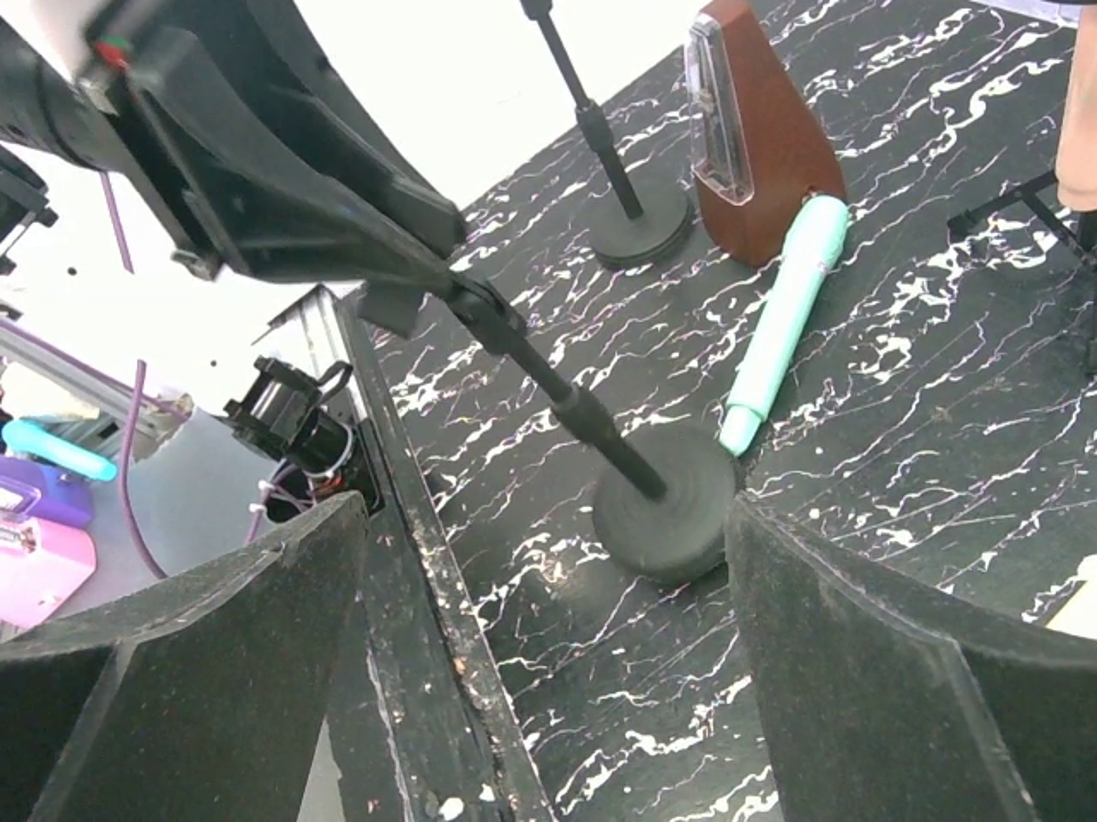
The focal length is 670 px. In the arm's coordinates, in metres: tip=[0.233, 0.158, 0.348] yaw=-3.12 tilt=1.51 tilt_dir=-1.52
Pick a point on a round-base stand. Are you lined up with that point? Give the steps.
Round-base stand: pixel (669, 540)
Going straight down, the gripper lands at: (792, 758)
Error right in the picture: about -0.049 m
Error up in the picture: about 0.134 m
Picture right, in the arm's axes = (cos(yaw), sin(yaw)) = (cos(-3.12), sin(-3.12)) = (-1.000, -0.022)
Picture up, in the arm's axes = (-sin(yaw), cos(yaw)) = (0.022, -1.000)
Move = error right * picture right + error up * picture up = -0.049 * (-1.000, -0.022) + 0.134 * (0.022, -1.000) = (0.052, -0.133) m
Goal = tip + move = (0.233, 0.158) + (0.052, -0.133) = (0.285, 0.025) m
Length of the move = sqrt(0.052^2 + (-0.133)^2) = 0.143 m
Lined up (within 0.02 m)? 0.143 >= 0.02, so no
